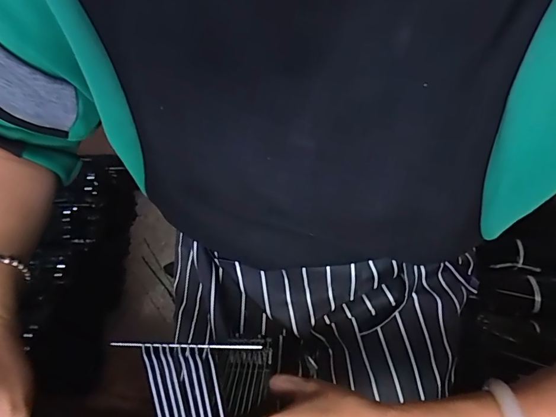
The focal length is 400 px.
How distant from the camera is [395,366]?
17.17 inches

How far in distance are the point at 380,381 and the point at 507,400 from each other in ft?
0.733

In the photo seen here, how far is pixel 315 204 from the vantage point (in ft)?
0.967

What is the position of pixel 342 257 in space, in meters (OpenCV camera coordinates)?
(0.062, 0.047, 0.383)

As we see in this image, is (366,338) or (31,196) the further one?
(366,338)

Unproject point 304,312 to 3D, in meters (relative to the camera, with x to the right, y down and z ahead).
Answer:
(0.029, 0.113, 0.434)

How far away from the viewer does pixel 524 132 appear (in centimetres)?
20.8

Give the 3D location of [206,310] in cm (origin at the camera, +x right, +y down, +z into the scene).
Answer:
(-8.1, 11.6, 45.5)

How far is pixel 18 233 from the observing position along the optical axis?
0.322 meters

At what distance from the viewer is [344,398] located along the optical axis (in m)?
0.257

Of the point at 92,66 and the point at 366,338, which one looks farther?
the point at 366,338

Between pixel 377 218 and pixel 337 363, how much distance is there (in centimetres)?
24.5

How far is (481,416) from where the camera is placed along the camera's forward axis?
0.226 metres

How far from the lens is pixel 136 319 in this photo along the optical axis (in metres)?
1.103

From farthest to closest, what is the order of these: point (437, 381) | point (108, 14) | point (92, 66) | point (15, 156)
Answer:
point (437, 381), point (15, 156), point (92, 66), point (108, 14)

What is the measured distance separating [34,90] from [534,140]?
33.2 cm

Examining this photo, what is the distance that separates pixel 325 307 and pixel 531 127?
28.7 cm

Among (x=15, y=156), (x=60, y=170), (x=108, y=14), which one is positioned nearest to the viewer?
(x=108, y=14)

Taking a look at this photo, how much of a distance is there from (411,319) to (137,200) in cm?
98.9

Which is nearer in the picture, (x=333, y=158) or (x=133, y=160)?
(x=333, y=158)

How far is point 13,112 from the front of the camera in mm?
320

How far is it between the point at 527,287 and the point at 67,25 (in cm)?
104.3

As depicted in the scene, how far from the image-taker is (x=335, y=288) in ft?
1.404
